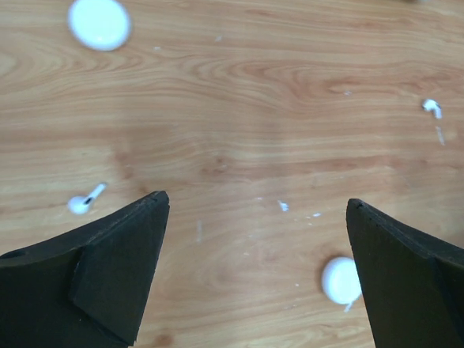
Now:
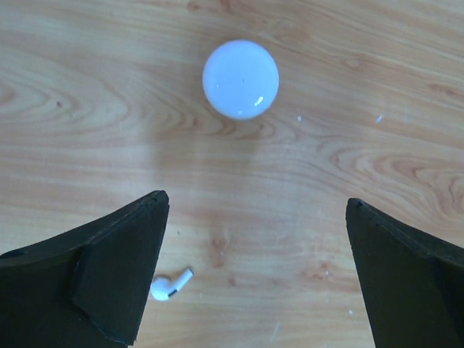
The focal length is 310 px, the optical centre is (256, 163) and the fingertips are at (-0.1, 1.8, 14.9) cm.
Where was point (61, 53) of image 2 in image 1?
out of view
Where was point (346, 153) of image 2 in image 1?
[203, 66]
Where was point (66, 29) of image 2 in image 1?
out of view
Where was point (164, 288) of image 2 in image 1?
[80, 201]
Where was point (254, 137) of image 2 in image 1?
[127, 66]
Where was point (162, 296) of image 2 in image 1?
[79, 207]
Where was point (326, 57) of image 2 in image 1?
[162, 3]
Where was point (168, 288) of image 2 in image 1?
[83, 199]
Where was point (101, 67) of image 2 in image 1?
out of view
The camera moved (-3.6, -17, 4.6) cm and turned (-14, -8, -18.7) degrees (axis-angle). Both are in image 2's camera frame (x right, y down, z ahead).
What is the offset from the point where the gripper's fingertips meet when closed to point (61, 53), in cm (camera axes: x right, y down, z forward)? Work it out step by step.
In image 1: out of view, so can't triangulate
Depth by eye ≈ 18.9 cm
Right of the camera ≈ -12.1 cm
Down from the camera ≈ -6.8 cm
From the fingertips = (right, down, depth) - fingertips = (-12.1, -6.8, 18.9) - (-0.1, 1.8, 14.9) = (-12.0, -8.6, 4.0) cm
Between the fingers? no
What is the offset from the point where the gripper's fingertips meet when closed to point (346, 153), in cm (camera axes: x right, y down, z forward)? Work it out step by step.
In image 1: (203, 66)
Lens distortion: small
Corrected for the turn = (203, 66) rotated by (14, 8, 18.7) degrees = (293, -30)
Shift in y = -30 - 153 = -183 px
Pixels from centre = -30 - 163 = -193 px
Depth = (focal length × move down - pixels from centre × move ahead) / shift = (310 × (-17) - (-193) × 4.6) / (-183) = (-5270 - (-887.8)) / (-183) = -4382.2 / (-183) = 23.9 cm
Right of the camera = (x - centre x) × depth / focal length = (346 - 256) × 23.9 / 310 = 6.9 cm
Down from the camera = (y - centre y) × depth / focal length = (153 - 163) × 23.9 / 310 = -0.8 cm
From the fingertips = (right, down, depth) - fingertips = (6.9, -0.8, 23.9) - (-0.1, 1.8, 14.9) = (7.0, -2.6, 9.0) cm
Between the fingers? no
